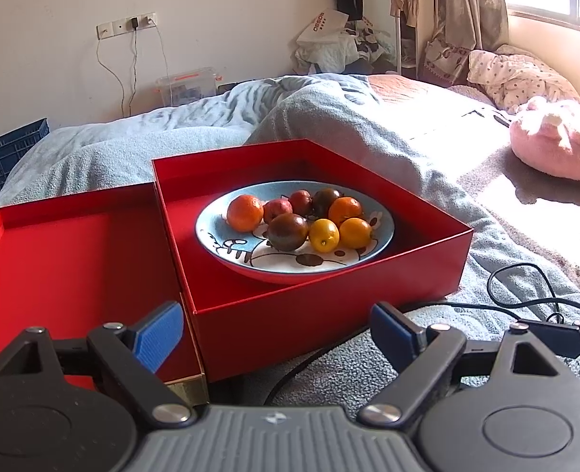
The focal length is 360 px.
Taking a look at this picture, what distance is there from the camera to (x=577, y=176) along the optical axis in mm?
632

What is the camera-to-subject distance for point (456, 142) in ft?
2.890

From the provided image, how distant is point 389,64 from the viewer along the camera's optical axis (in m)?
2.224

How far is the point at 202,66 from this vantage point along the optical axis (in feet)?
6.469

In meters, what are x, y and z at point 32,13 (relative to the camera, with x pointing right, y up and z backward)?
(-1.410, 1.219, -1.278)

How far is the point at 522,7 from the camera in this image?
1.458 meters

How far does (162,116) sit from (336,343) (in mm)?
1071

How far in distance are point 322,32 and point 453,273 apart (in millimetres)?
2396

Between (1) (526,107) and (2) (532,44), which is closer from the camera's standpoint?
(1) (526,107)

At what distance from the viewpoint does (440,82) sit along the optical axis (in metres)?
1.929

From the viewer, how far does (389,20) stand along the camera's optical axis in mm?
2015

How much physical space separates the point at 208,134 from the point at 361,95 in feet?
2.170

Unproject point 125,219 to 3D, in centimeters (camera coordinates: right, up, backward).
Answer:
(-21.0, 2.0, -42.2)

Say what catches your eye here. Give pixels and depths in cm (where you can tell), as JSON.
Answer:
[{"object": "shallow red lid", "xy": [39, 268], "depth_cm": 33.0}, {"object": "deep red cardboard box", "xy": [325, 301], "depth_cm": 23.6}, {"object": "blue cartoon-printed plate", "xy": [353, 253]}]

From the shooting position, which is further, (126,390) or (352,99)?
(352,99)

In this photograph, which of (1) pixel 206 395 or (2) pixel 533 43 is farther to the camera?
(2) pixel 533 43

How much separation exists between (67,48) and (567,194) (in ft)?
7.500

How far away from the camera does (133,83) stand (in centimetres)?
180.8
